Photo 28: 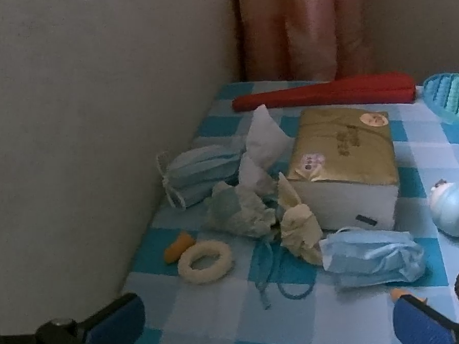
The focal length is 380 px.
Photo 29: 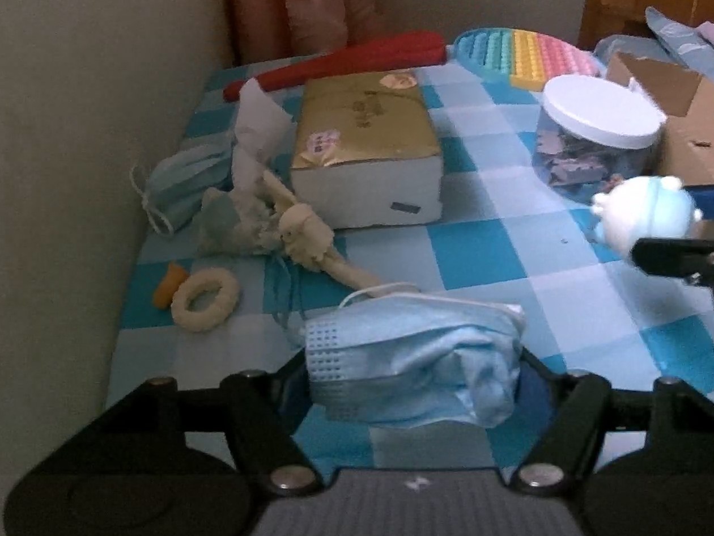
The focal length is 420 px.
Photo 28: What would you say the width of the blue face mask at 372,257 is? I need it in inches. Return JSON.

{"result_in": 1.7}

